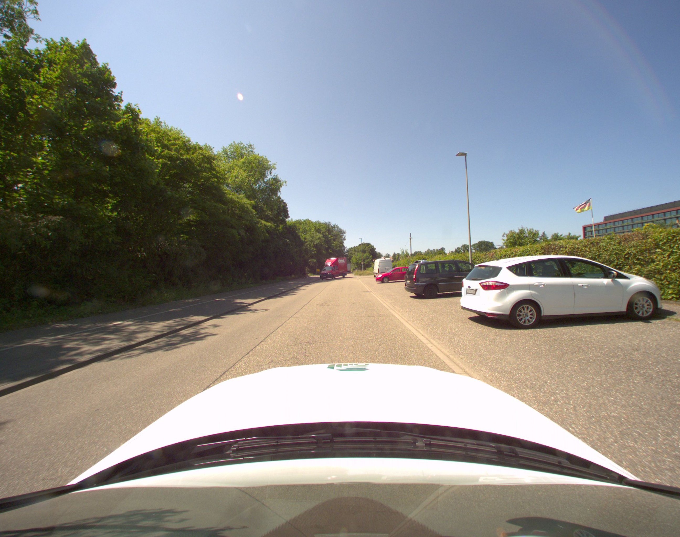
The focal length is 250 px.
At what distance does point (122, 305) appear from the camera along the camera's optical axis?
1090cm

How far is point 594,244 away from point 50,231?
1870cm

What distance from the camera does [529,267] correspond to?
680cm

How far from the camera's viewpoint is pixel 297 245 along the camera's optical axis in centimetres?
4864

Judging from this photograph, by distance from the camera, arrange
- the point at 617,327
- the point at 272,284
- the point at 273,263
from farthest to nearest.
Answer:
the point at 273,263 > the point at 272,284 > the point at 617,327

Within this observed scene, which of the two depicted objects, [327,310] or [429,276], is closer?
[327,310]

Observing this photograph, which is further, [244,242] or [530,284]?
[244,242]

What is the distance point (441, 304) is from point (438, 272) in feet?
8.11

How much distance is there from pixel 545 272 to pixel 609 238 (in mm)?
4979

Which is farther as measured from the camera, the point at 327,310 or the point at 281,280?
the point at 281,280

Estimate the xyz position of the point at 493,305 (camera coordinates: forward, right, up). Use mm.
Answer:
(5789, 3383, -853)

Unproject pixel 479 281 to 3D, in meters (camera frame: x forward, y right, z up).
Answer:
(6.15, 3.26, -0.34)

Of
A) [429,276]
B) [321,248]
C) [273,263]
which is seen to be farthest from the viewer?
[321,248]

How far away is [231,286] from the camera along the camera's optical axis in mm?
21158

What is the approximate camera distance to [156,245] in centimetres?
1450

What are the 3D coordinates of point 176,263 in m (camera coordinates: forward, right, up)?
(15.09, -9.98, 0.19)

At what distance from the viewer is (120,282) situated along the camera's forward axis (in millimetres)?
11181

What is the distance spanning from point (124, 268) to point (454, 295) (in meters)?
15.3

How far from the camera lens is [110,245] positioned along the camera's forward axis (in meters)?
11.7

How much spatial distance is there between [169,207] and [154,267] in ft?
14.4

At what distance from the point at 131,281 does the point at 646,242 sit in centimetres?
1961

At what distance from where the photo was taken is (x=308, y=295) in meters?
15.9

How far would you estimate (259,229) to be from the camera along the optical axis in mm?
24418
